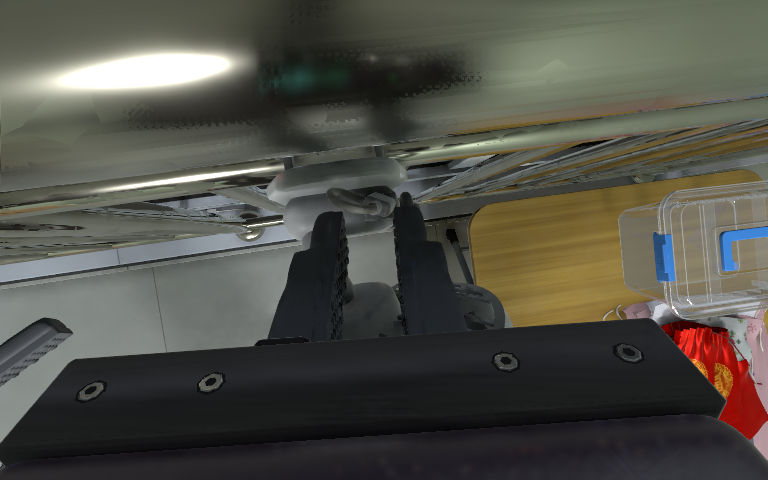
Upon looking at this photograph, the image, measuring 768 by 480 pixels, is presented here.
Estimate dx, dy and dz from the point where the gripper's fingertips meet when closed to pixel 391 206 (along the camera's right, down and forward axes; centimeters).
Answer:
(0.9, -1.0, 0.7)

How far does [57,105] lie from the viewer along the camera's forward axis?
6.6 cm

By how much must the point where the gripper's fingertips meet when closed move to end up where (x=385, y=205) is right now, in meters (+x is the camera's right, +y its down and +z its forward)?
(0.006, -0.010, 0.004)

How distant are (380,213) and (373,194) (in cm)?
1.1

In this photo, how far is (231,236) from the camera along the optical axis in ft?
3.267

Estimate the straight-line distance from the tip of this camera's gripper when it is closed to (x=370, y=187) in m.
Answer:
0.041

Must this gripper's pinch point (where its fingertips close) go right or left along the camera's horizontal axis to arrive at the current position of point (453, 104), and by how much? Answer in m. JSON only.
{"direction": "right", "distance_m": 0.019}

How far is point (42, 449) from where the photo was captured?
2.42 inches

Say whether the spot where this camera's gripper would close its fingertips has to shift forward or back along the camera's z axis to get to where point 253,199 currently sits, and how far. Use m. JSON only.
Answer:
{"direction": "forward", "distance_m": 0.200}

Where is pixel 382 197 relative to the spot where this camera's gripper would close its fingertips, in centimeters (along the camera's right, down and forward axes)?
(0.5, -1.4, 1.1)

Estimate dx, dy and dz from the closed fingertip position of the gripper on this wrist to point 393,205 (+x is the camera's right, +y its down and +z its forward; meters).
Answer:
(0.009, -0.011, 0.012)

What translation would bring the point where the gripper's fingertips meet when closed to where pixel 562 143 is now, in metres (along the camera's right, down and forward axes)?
(0.115, -0.055, 0.088)

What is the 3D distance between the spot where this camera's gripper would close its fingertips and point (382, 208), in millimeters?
11

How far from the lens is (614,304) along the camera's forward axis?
0.766 metres

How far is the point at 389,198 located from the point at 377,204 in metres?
0.016

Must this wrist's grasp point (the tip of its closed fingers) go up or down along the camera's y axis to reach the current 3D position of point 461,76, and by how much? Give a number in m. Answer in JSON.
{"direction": "up", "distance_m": 0.026}

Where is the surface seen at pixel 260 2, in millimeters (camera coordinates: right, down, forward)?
(-19, -36, 63)

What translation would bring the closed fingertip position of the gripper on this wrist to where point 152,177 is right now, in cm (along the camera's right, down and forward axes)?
(-11.7, -3.0, 5.4)

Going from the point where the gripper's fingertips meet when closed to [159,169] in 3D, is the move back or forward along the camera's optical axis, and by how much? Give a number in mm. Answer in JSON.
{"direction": "back", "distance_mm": 78}
